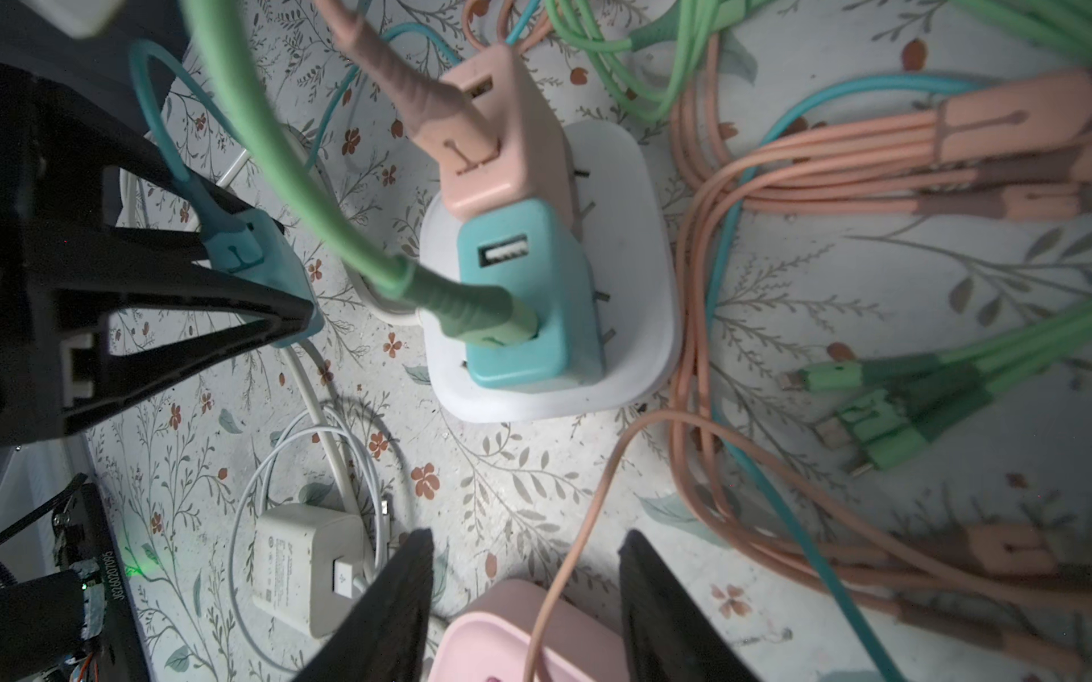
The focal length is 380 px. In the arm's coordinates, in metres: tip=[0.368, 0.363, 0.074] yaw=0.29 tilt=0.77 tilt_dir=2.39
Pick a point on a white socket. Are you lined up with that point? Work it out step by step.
White socket: pixel (644, 235)
Spot straight below the gripper: (594, 495)
Error right in the picture: about 0.030 m
Error up in the picture: about 0.082 m
Picture right, in the arm's axes = (cos(yaw), sin(yaw)) = (cos(0.29), sin(0.29)) = (0.958, 0.286)
Picture up, in the arm's axes = (-sin(yaw), cos(yaw)) = (-0.286, 0.958)
Move = error right * picture right + error up * picture up = 0.030 * (0.958, 0.286) + 0.082 * (-0.286, 0.958) = (0.005, 0.087) m
Target = tip + move = (0.368, 0.363) + (0.005, 0.087) = (0.373, 0.450) m
Distance to move = sqrt(0.005^2 + 0.087^2) = 0.087 m
Lined up (within 0.02 m)? 0.087 >= 0.02, so no
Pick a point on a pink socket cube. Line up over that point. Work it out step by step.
Pink socket cube: pixel (501, 645)
Spot straight below the gripper: (594, 495)
Error right in the picture: about -0.026 m
Error up in the picture: about -0.042 m
Picture right, in the arm's axes = (cos(yaw), sin(yaw)) = (cos(0.29), sin(0.29)) = (0.958, 0.286)
Picture up, in the arm's axes = (-sin(yaw), cos(yaw)) = (-0.286, 0.958)
Move = error right * picture right + error up * picture up = -0.026 * (0.958, 0.286) + (-0.042) * (-0.286, 0.958) = (-0.013, -0.048) m
Target = tip + move = (0.368, 0.363) + (-0.013, -0.048) = (0.355, 0.315) m
Distance to move = sqrt((-0.013)^2 + (-0.048)^2) = 0.050 m
Lined up before the move (within 0.02 m)? 0.050 >= 0.02, so no
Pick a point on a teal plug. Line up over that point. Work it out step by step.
Teal plug: pixel (537, 301)
Spot straight below the gripper: (594, 495)
Error right in the picture: about 0.012 m (measured in the arm's xy plane; from this camera angle, the point appears left of the landing spot)
Error up in the picture: about 0.054 m
Picture right, in the arm's axes = (cos(yaw), sin(yaw)) = (cos(0.29), sin(0.29)) = (0.958, 0.286)
Picture up, in the arm's axes = (-sin(yaw), cos(yaw)) = (-0.286, 0.958)
Move = error right * picture right + error up * picture up = 0.012 * (0.958, 0.286) + 0.054 * (-0.286, 0.958) = (-0.004, 0.055) m
Target = tip + move = (0.368, 0.363) + (-0.004, 0.055) = (0.364, 0.418) m
Distance to move = sqrt((-0.004)^2 + 0.055^2) = 0.055 m
Lined up before the move (within 0.02 m)? 0.055 >= 0.02, so no
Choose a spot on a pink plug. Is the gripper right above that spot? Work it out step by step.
Pink plug: pixel (507, 133)
Spot straight below the gripper: (594, 495)
Error right in the picture: about 0.006 m (measured in the arm's xy plane; from this camera angle, the point appears left of the landing spot)
Error up in the picture: about 0.093 m
Picture right, in the arm's axes = (cos(yaw), sin(yaw)) = (cos(0.29), sin(0.29)) = (0.958, 0.286)
Picture up, in the arm's axes = (-sin(yaw), cos(yaw)) = (-0.286, 0.958)
Move = error right * picture right + error up * picture up = 0.006 * (0.958, 0.286) + 0.093 * (-0.286, 0.958) = (-0.021, 0.091) m
Target = tip + move = (0.368, 0.363) + (-0.021, 0.091) = (0.347, 0.454) m
Distance to move = sqrt((-0.021)^2 + 0.091^2) = 0.093 m
Lined up (within 0.02 m)? 0.093 >= 0.02, so no
